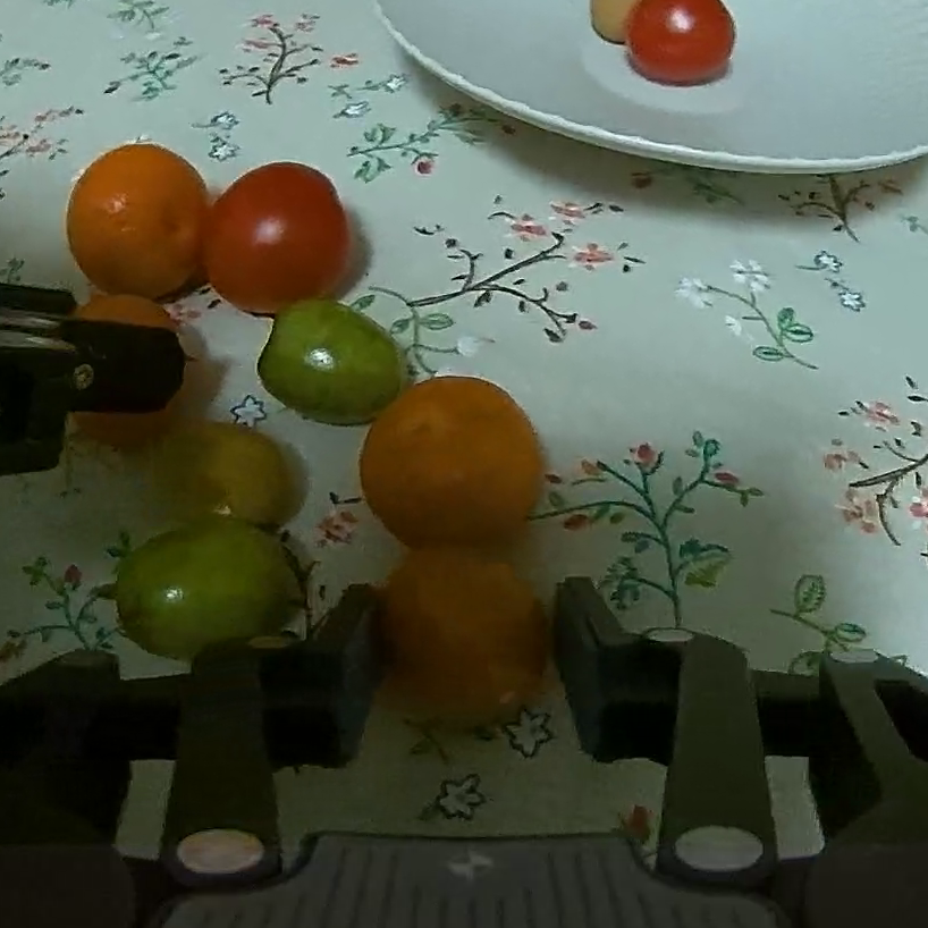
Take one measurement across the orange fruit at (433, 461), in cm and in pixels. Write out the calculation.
Actual size ≈ 3.7 cm
Edges: (359, 464), (542, 457)
Size in pixels = √((542 − 359)² + (464 − 457)²) = 183 px
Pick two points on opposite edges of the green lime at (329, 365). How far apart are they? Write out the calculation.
Actual size ≈ 2.7 cm
Edges: (299, 413), (362, 315)
Size in pixels = √((362 − 299)² + (413 − 315)²) = 117 px
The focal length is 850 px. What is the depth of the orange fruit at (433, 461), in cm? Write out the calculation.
Distance from the camera = focal length × actual size / size in pixels = 850 × 3.7 / 183 = 17.2 cm
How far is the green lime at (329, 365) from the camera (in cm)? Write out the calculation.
Distance from the camera = focal length × actual size / size in pixels = 850 × 2.7 / 117 = 19.6 cm
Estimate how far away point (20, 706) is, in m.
0.075
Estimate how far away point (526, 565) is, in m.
0.174
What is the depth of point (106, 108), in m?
0.280
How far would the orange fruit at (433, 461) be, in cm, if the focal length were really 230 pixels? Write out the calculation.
Distance from the camera = focal length × actual size / size in pixels = 230 × 3.7 / 183 = 4.7 cm
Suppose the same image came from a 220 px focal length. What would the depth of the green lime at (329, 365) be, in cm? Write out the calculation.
Distance from the camera = focal length × actual size / size in pixels = 220 × 2.7 / 117 = 5.1 cm
